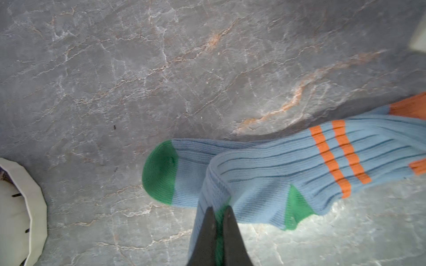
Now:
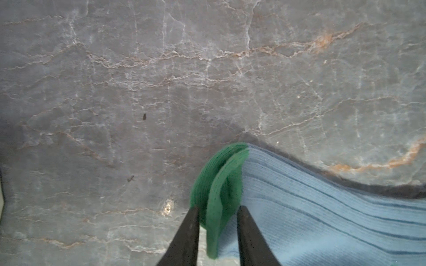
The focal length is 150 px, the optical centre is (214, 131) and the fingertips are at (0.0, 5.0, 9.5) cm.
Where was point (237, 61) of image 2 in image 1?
[162, 72]
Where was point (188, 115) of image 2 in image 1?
[140, 117]
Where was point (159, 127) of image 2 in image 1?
[125, 131]
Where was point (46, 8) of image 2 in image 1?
[44, 80]
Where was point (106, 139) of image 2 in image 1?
[96, 148]
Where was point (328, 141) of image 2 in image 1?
[235, 105]
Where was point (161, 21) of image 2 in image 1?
[110, 64]
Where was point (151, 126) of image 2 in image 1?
[120, 131]
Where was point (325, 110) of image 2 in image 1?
[227, 85]
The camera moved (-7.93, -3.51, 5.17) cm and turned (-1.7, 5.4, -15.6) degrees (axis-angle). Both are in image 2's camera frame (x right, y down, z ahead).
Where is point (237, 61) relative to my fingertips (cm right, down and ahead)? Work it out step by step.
Match in image 1: (162, 72)
Lens distortion: small
Corrected for the turn = (162, 72) rotated by (1.7, -5.4, 15.6) degrees = (165, 50)
Disparity in x = 165 - 237 = -72 px
Pixels from centre = 165 - 214 = -49 px
Depth = (focal length · move right - pixels from centre · move ahead) / disparity = (150 · (-7.93) - (-49) · 5.17) / (-72) = (-1189.5 - (-253.33)) / (-72) = -936.17 / (-72) = 13.0 cm
Right of the camera ≈ 2.0 cm
Down from the camera ≈ -5.7 cm
Offset = (right, down, depth) - fingertips = (2.0, -5.7, 13.0) - (0.0, 5.0, 9.5) = (2.0, -10.7, 3.5) cm
Would the fingertips close on that exact spot? no
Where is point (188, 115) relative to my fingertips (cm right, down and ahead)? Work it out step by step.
Match in image 1: (140, 117)
Lens distortion: small
Corrected for the turn = (140, 117) rotated by (1.7, -5.4, 15.6) degrees = (129, 89)
Disparity in x = 129 - 188 = -59 px
Pixels from centre = 129 - 214 = -85 px
Depth = (focal length · move right - pixels from centre · move ahead) / disparity = (150 · (-7.93) - (-85) · 5.17) / (-59) = (-1189.5 - (-439.45)) / (-59) = -750.05 / (-59) = 12.7 cm
Right of the camera = (x - centre x) · depth / focal length = (188 - 214) · 12.7 / 150 = -2.2 cm
Down from the camera = (y - centre y) · depth / focal length = (115 - 131) · 12.7 / 150 = -1.4 cm
Offset = (right, down, depth) - fingertips = (-2.2, -1.4, 12.7) - (0.0, 5.0, 9.5) = (-2.2, -6.4, 3.2) cm
Would the fingertips close on that exact spot? no
